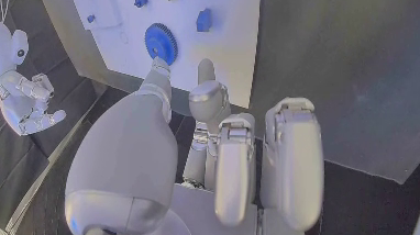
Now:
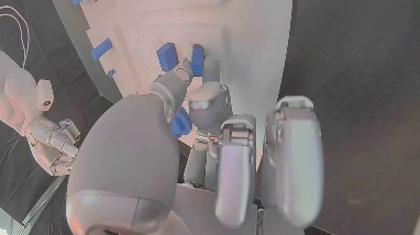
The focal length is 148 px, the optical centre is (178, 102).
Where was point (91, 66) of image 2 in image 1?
[72, 36]
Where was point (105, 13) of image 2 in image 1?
out of view
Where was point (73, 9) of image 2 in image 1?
out of view
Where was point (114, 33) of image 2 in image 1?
out of view
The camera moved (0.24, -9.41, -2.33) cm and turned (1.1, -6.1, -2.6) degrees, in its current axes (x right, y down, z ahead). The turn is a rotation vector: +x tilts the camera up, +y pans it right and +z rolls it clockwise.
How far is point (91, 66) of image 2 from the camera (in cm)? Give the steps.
Match in image 1: (72, 36)
Lens distortion: too large to triangulate
Depth ≈ 52.6 cm
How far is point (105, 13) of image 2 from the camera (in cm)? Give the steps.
Match in image 1: out of view, so can't triangulate
Depth ≈ 22.7 cm
